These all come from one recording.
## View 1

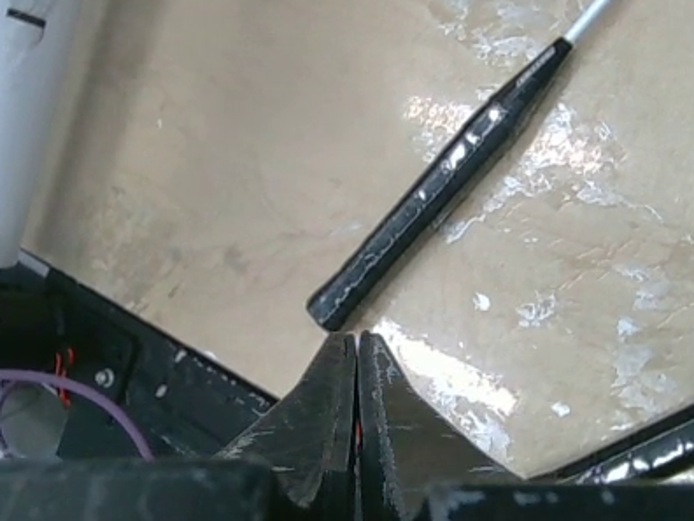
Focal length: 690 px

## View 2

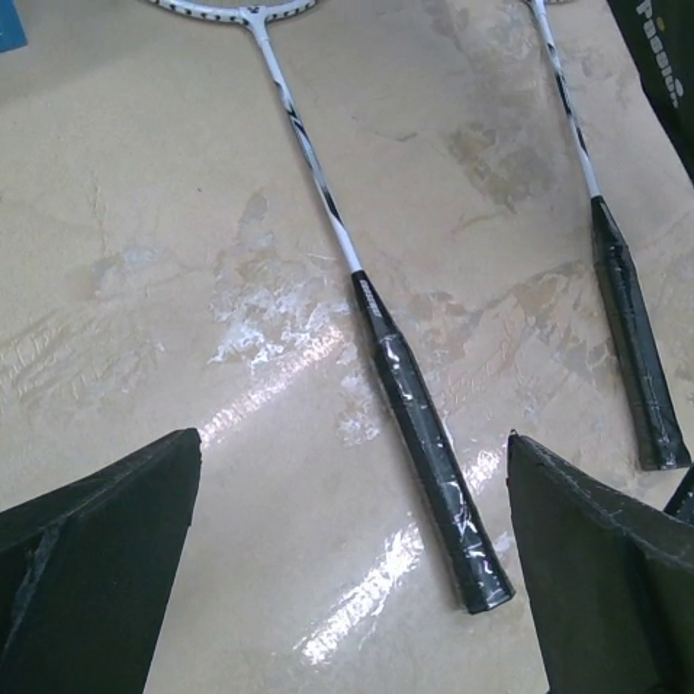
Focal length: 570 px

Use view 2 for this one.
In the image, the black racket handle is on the right.
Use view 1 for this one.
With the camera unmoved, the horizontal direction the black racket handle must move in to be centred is left.
